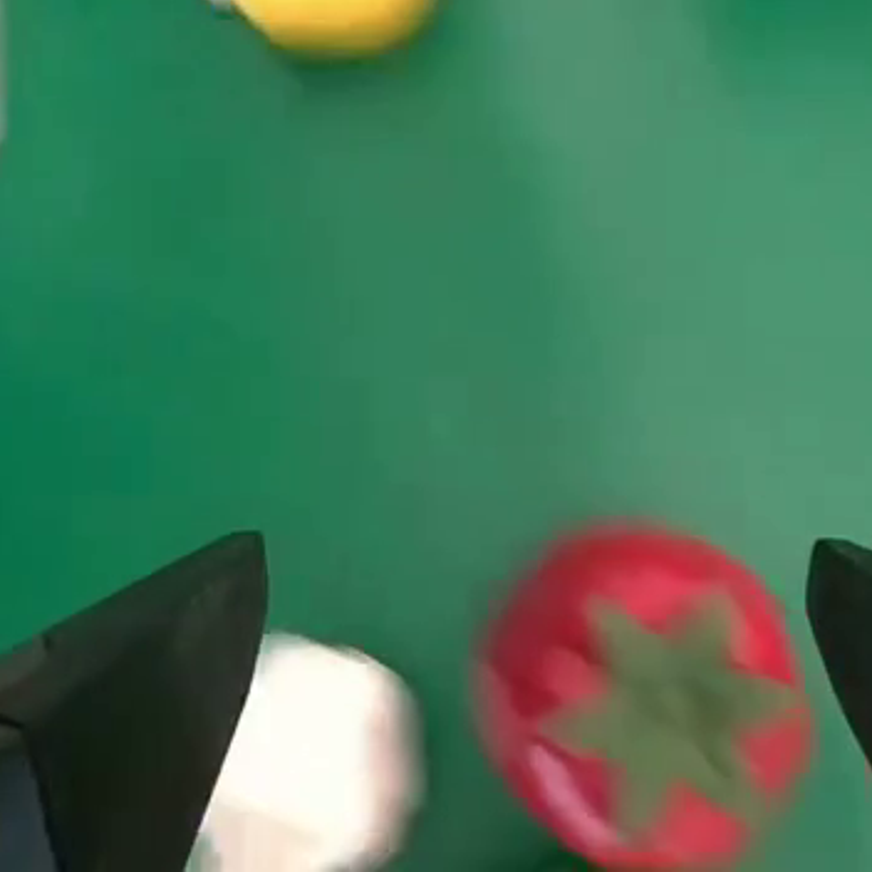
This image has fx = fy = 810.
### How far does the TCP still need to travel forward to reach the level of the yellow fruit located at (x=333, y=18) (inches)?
Approximately 7.4 in

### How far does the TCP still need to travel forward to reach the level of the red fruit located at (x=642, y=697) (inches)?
Approximately 0.9 in

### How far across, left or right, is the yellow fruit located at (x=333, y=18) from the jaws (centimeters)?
5.4 cm left

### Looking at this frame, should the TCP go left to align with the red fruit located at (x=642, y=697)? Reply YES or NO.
NO

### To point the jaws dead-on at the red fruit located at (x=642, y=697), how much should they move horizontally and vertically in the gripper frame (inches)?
0.8 in right and 1.6 in down

